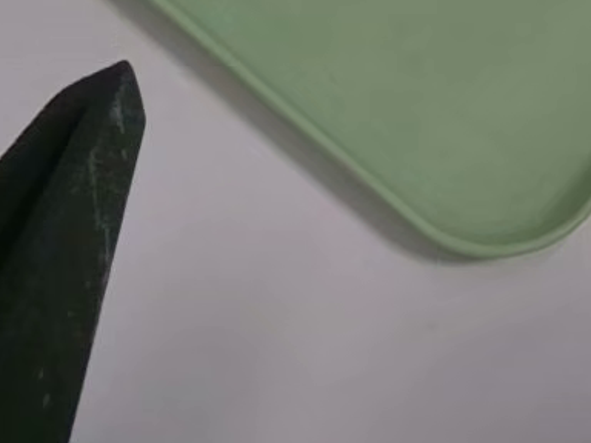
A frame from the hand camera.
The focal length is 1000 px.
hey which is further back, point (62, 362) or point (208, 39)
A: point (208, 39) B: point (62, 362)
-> A
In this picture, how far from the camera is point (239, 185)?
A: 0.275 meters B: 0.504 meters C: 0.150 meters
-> A
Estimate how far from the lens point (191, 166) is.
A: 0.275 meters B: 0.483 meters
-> A
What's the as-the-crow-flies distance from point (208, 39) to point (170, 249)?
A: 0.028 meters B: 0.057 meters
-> B
